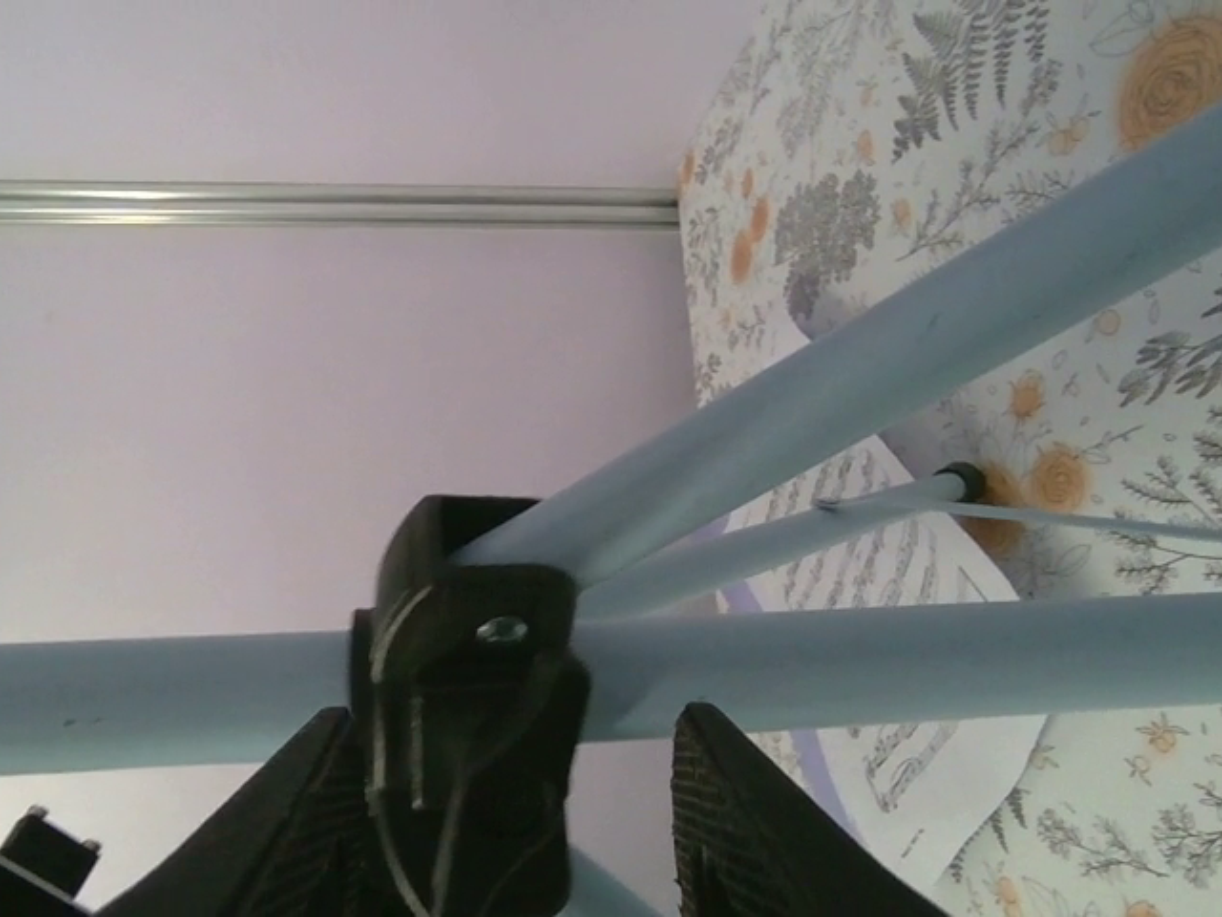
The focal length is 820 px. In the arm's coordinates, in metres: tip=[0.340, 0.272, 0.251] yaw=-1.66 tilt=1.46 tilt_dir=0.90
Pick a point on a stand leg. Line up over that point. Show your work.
Stand leg: at (1177, 199)
Going straight down, the gripper lands at: (526, 757)
Offset right in the image ≈ 0.026 m
Offset up in the image ≈ 0.060 m
Image right, in the arm's axes = (cos(yaw), sin(yaw)) = (cos(-1.66), sin(-1.66)) = (-0.089, -0.996)
Image up, in the arm's axes = (-sin(yaw), cos(yaw)) = (0.996, -0.089)
Move = offset right × image right + offset up × image up = 0.026 × (-0.089, -0.996) + 0.060 × (0.996, -0.089) = (0.057, -0.031) m
Goal = tip + move = (0.340, 0.272) + (0.057, -0.031) = (0.397, 0.241) m
Distance to move = √(0.057² + (-0.031)²) = 0.065 m
Lined up before moving (within 0.02 m)? 0.065 ≥ 0.02, so no
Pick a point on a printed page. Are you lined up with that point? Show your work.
Printed page: at (907, 782)
Going straight down, the gripper lands at: (526, 757)
Offset right in the image ≈ -0.326 m, after correcting for the viewing angle (in raw pixels, the point is right of the landing spot)
Offset up in the image ≈ -0.086 m
Image right, in the arm's axes = (cos(yaw), sin(yaw)) = (cos(-1.66), sin(-1.66)) = (-0.089, -0.996)
Image up, in the arm's axes = (-sin(yaw), cos(yaw)) = (0.996, -0.089)
Move = offset right × image right + offset up × image up = -0.326 × (-0.089, -0.996) + (-0.086) × (0.996, -0.089) = (-0.057, 0.332) m
Goal = tip + move = (0.340, 0.272) + (-0.057, 0.332) = (0.283, 0.604) m
Distance to move = √((-0.057)² + 0.332²) = 0.337 m
Lined up (within 0.02 m)? 0.337 ≥ 0.02, so no
